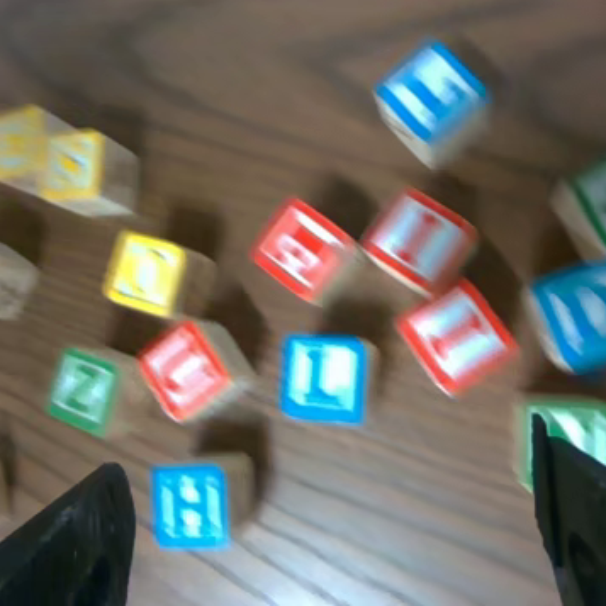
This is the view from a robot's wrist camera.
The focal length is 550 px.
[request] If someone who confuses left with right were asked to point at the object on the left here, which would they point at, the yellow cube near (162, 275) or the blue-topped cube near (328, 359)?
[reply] The blue-topped cube.
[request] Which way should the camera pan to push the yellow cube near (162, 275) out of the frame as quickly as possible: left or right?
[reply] Right.
